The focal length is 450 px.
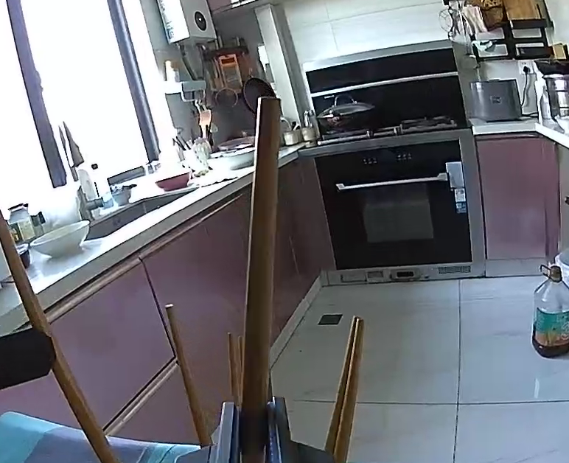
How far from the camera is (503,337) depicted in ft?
5.506

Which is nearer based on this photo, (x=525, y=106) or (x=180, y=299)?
(x=180, y=299)

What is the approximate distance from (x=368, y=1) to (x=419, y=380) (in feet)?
7.012

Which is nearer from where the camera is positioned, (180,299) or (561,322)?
(180,299)

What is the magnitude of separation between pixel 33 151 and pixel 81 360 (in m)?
1.103

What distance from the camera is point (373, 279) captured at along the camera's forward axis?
2.441 meters

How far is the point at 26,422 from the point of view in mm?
480

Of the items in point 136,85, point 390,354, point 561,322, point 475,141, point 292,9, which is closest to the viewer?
point 561,322

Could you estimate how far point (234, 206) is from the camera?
5.552 ft

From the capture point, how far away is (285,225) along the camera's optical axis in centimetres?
217.1

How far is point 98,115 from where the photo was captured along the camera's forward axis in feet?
6.628

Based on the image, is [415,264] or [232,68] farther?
[232,68]

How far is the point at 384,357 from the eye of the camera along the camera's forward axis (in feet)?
5.715

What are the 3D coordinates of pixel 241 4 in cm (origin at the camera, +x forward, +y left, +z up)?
(246.7, 22.9, 137.1)

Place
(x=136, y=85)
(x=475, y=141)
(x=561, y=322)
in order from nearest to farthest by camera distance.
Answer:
(x=561, y=322) → (x=475, y=141) → (x=136, y=85)

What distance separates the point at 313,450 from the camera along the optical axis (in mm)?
90

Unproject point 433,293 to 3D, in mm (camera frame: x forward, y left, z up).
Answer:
(2182, -755, -295)

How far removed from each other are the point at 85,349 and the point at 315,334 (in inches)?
51.51

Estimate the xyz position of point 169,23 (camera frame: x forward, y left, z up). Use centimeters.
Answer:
(227.1, 60.1, 117.6)

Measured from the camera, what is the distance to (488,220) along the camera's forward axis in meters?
2.128

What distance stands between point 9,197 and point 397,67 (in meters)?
2.076

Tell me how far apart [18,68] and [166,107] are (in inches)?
33.99

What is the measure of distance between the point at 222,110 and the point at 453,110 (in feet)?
4.366
